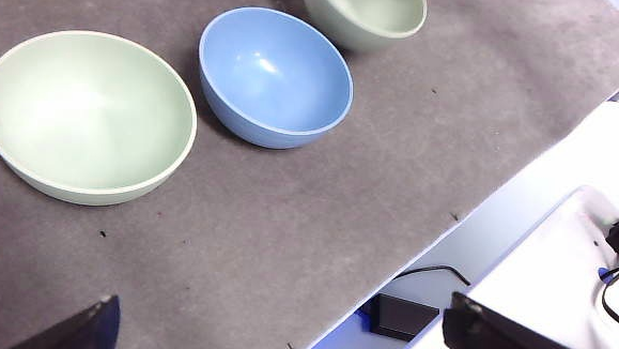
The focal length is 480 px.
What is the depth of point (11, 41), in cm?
40.0
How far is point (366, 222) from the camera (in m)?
0.44
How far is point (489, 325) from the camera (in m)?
0.09
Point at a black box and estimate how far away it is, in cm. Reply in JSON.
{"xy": [405, 318], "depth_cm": 131.8}
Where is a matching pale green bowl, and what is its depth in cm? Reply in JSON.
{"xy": [86, 116], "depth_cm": 38.1}
